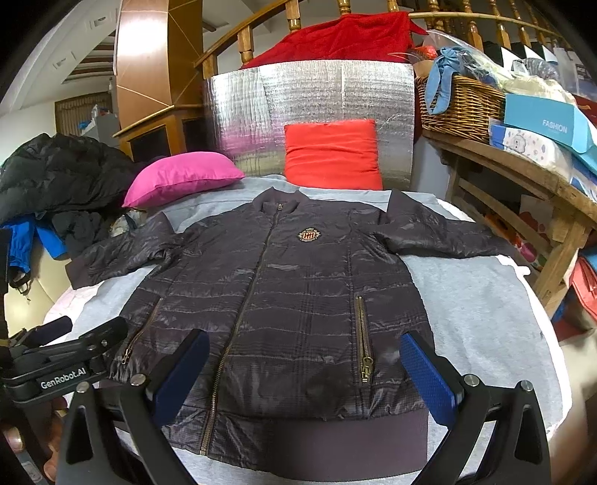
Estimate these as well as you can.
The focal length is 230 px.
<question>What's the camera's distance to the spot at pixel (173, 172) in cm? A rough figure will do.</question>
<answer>approximately 57 cm</answer>
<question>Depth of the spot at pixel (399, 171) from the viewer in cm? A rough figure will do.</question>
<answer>approximately 95 cm</answer>
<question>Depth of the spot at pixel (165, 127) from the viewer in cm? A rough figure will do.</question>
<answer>approximately 75 cm</answer>
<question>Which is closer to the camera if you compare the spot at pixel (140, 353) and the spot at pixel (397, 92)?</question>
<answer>the spot at pixel (140, 353)</answer>
